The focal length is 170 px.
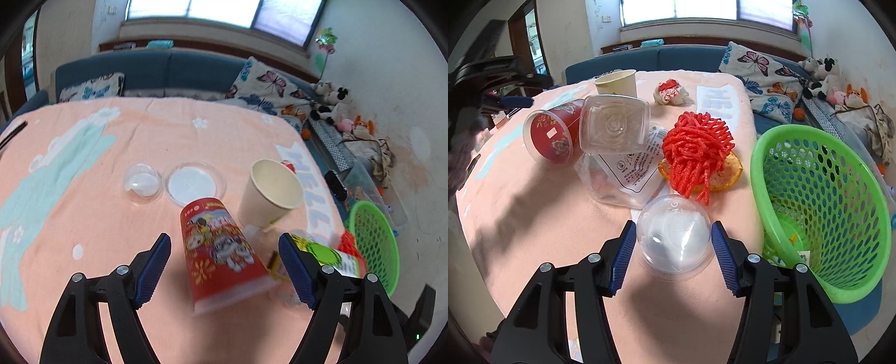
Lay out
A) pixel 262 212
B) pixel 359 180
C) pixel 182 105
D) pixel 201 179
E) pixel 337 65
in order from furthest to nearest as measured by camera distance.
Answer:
1. pixel 337 65
2. pixel 359 180
3. pixel 182 105
4. pixel 201 179
5. pixel 262 212

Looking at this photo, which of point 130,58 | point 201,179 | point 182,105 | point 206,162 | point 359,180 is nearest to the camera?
point 201,179

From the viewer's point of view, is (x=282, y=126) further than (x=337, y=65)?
No

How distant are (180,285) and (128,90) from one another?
127.7cm

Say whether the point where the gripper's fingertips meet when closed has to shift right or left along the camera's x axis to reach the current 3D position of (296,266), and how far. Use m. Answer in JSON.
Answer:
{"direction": "right", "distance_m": 0.041}

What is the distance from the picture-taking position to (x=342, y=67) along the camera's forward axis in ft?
2.981

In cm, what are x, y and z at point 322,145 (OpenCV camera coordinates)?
(68.6, -31.5, 102.5)

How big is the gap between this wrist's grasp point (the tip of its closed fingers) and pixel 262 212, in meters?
0.082

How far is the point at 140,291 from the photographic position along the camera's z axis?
6.2cm

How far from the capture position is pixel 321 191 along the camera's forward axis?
0.338m

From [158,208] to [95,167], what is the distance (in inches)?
5.75

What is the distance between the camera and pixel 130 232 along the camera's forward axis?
0.195 meters

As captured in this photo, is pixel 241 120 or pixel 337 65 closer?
pixel 241 120

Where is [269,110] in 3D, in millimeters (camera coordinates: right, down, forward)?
(299, -515, 1001)

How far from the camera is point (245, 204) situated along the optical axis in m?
0.223

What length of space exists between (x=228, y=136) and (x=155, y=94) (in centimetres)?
96.7

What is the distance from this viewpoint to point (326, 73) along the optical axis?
3.572 feet

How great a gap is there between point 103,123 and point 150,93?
89.0cm

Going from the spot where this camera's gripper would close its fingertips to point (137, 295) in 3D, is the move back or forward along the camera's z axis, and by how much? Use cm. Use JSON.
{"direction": "back", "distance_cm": 7.1}

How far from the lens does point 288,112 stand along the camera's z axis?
102.3 cm

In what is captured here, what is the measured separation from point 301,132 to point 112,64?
1437mm

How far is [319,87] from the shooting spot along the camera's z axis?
3.329 ft

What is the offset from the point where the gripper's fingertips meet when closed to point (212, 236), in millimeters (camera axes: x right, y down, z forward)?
(-10, 7, 23)

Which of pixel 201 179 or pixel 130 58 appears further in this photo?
pixel 130 58

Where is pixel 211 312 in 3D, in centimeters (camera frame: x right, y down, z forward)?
(-1.3, 14.0, 16.2)

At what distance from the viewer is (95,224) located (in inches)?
7.30

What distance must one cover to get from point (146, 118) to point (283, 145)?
1.117 ft
